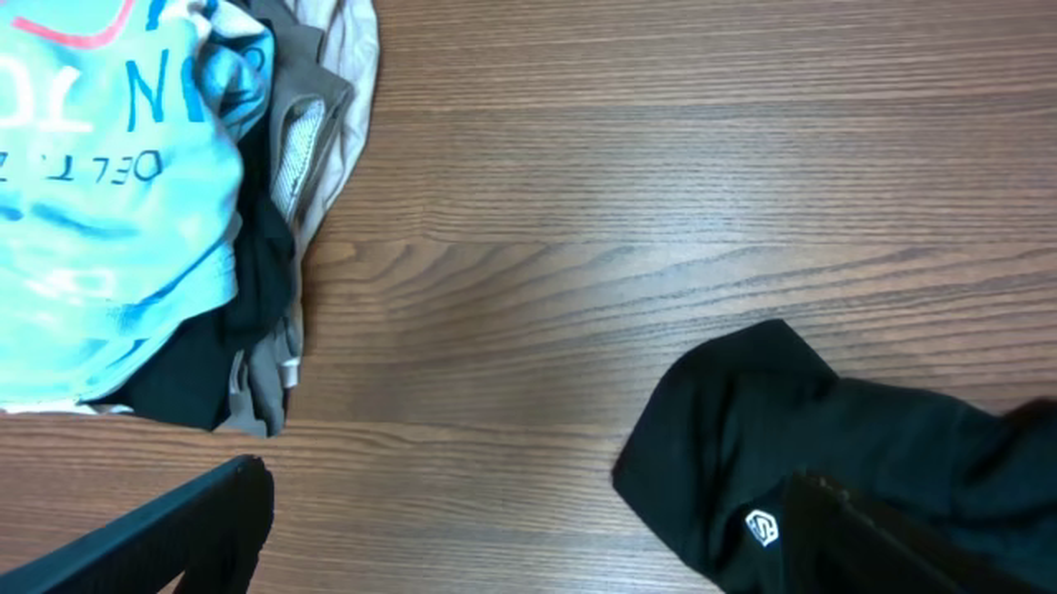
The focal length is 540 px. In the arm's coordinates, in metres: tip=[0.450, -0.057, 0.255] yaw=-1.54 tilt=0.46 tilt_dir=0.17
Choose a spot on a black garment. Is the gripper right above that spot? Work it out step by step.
Black garment: at (753, 419)
Where the gripper would land: (556, 351)
Gap right in the picture ≈ 0.112 m
Gap up in the picture ≈ -0.032 m
Picture right, in the arm's axes = (cos(yaw), sin(yaw)) = (cos(-1.54), sin(-1.54)) = (0.031, -1.000)
Picture up, in the arm's axes = (-sin(yaw), cos(yaw)) = (1.000, 0.031)
Move = gap right · picture right + gap up · picture up = 0.112 · (0.031, -1.000) + (-0.032) · (1.000, 0.031) = (-0.029, -0.113) m
New position = tip + move = (0.450, -0.057) + (-0.029, -0.113) = (0.421, -0.170) m
Length of the move = √((-0.029)² + (-0.113)²) = 0.117 m
Lined up (within 0.02 m)? 0.117 ≥ 0.02, so no
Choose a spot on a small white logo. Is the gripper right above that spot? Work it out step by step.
Small white logo: at (762, 522)
Where the gripper would land: (556, 351)
Gap right in the picture ≈ 0.114 m
Gap up in the picture ≈ -0.087 m
Picture right, in the arm's axes = (cos(yaw), sin(yaw)) = (cos(-1.54), sin(-1.54)) = (0.031, -1.000)
Picture up, in the arm's axes = (-sin(yaw), cos(yaw)) = (1.000, 0.031)
Move = gap right · picture right + gap up · picture up = 0.114 · (0.031, -1.000) + (-0.087) · (1.000, 0.031) = (-0.083, -0.117) m
New position = tip + move = (0.450, -0.057) + (-0.083, -0.117) = (0.367, -0.174) m
Length of the move = √((-0.083)² + (-0.117)²) = 0.143 m
Lined up (within 0.02 m)? 0.143 ≥ 0.02, so no
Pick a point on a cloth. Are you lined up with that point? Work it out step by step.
Cloth: at (134, 98)
Where the gripper would land: (556, 351)
Gap right in the picture ≈ -0.186 m
Gap up in the picture ≈ 0.124 m
Picture right, in the arm's axes = (cos(yaw), sin(yaw)) = (cos(-1.54), sin(-1.54)) = (0.031, -1.000)
Picture up, in the arm's axes = (-sin(yaw), cos(yaw)) = (1.000, 0.031)
Move = gap right · picture right + gap up · picture up = -0.186 · (0.031, -1.000) + 0.124 · (1.000, 0.031) = (0.118, 0.190) m
New position = tip + move = (0.450, -0.057) + (0.118, 0.190) = (0.568, 0.133) m
Length of the move = √(0.118² + 0.190²) = 0.224 m
Lined up (within 0.02 m)? 0.224 ≥ 0.02, so no
